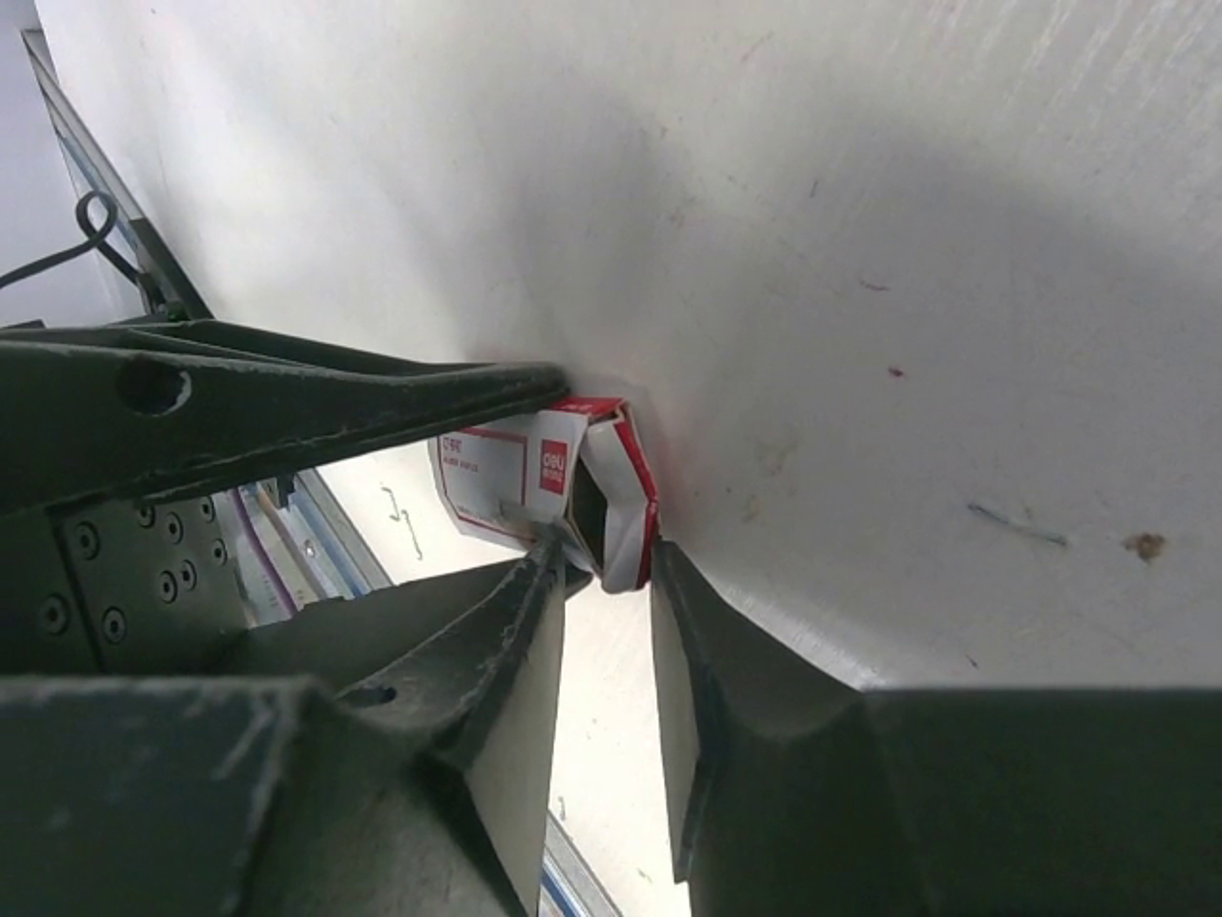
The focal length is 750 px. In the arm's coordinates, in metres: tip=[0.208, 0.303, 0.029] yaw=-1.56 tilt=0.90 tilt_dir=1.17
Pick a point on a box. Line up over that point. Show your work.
Box: at (562, 467)
Spot straight below the gripper: (624, 542)
Gap right in the picture ≈ -0.011 m
Gap up in the picture ≈ 0.016 m
Picture right, in the arm's axes = (cos(yaw), sin(yaw)) = (cos(-1.56), sin(-1.56)) = (0.011, -1.000)
Picture up, in the arm's axes = (-sin(yaw), cos(yaw)) = (1.000, 0.011)
Move = gap right * picture right + gap up * picture up = -0.011 * (0.011, -1.000) + 0.016 * (1.000, 0.011) = (0.016, 0.011) m
Goal = tip + move = (0.208, 0.303) + (0.016, 0.011) = (0.224, 0.314) m
Distance to move = sqrt(0.016^2 + 0.011^2) = 0.019 m
Lined up to begin with (within 0.02 m)? 0.019 < 0.02, so yes
